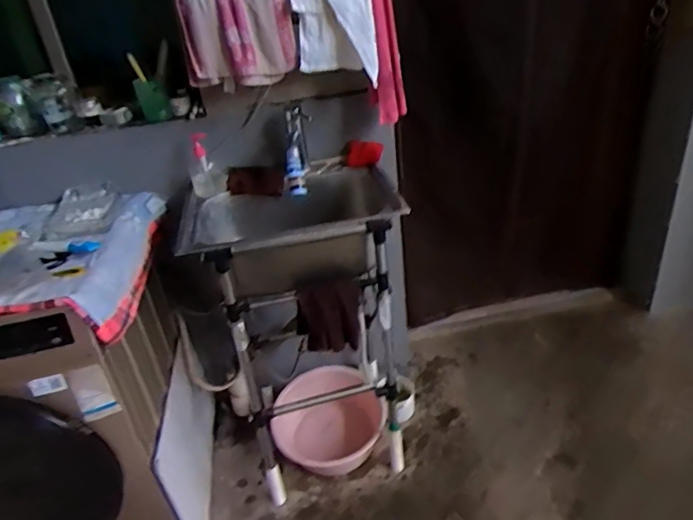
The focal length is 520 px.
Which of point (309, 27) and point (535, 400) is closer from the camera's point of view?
point (309, 27)

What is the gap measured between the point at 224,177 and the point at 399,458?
1.03 metres

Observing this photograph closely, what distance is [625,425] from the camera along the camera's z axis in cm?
170.9

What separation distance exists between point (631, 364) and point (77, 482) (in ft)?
6.16

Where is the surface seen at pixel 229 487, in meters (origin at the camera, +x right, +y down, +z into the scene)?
(-0.400, 0.781, 1.781)

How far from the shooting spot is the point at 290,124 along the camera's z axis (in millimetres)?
1436

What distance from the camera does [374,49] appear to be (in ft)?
4.37

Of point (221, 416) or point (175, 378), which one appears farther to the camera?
point (221, 416)

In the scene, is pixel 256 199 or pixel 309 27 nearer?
pixel 309 27

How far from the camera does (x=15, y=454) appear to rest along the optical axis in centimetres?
117.1

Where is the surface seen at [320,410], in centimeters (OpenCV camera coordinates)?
(-8.8, 51.7, 178.5)

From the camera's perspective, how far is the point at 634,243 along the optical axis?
6.998 ft

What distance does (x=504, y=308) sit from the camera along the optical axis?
230.0 centimetres

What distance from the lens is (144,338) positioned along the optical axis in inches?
51.70

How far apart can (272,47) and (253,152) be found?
300 millimetres

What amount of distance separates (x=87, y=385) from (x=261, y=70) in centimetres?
85.5

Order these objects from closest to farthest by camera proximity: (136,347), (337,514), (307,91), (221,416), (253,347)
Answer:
1. (136,347)
2. (307,91)
3. (337,514)
4. (253,347)
5. (221,416)

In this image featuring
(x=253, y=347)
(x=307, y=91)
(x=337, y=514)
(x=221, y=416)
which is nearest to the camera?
(x=307, y=91)

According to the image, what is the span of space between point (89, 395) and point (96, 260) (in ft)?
0.97

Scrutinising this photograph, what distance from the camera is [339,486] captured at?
5.415 feet

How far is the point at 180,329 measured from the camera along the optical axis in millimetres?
1781

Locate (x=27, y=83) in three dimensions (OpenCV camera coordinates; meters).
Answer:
(-0.929, -0.516, 1.514)

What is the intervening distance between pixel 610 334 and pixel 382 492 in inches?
45.64
